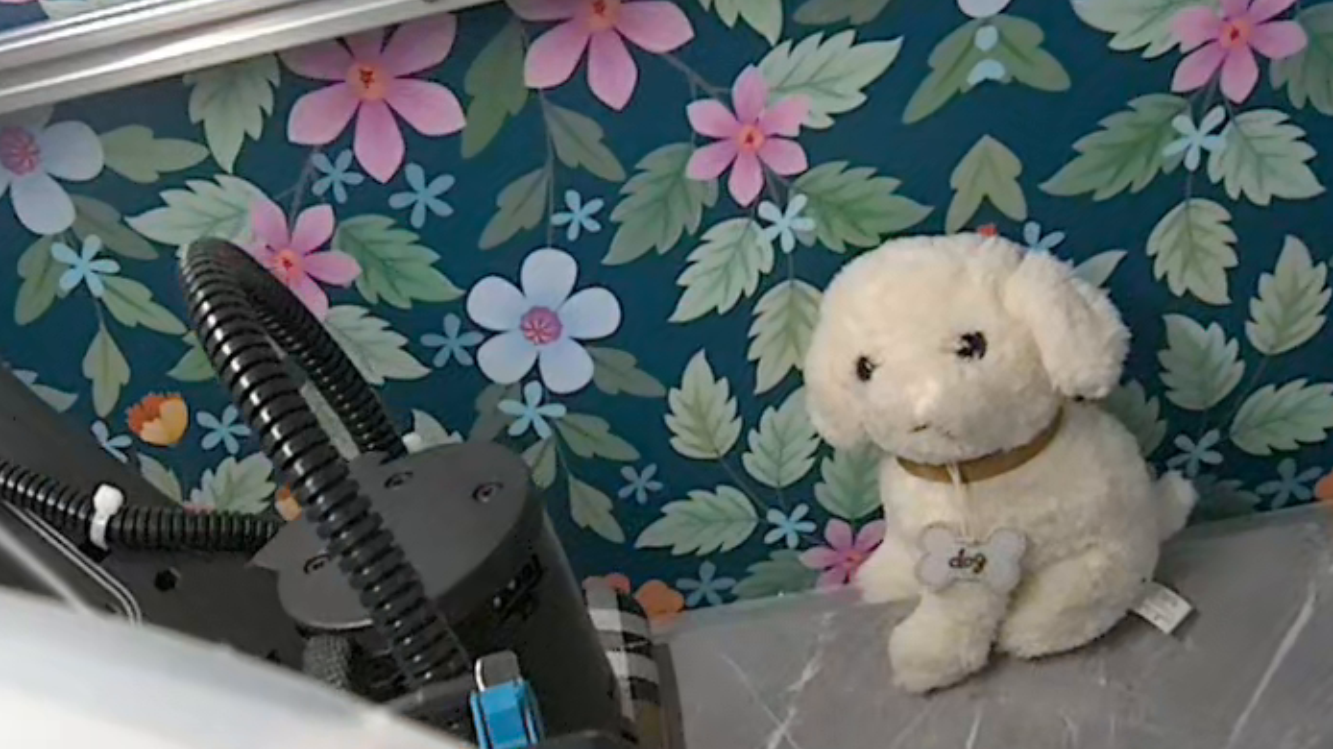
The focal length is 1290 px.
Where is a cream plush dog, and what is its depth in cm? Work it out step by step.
Pixel: (972, 340)
Edges: (938, 237), (1060, 649)
Size in pixels = sqrt((1060 - 938)^2 + (649 - 237)^2) = 430 px
Actual size ≈ 21.6 cm
Depth = focal length * actual size / size in pixels = 1290 * 21.6 / 430 = 64.8 cm
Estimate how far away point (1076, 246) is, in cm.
70.4
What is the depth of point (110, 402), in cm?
76.7
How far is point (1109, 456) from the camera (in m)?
0.671
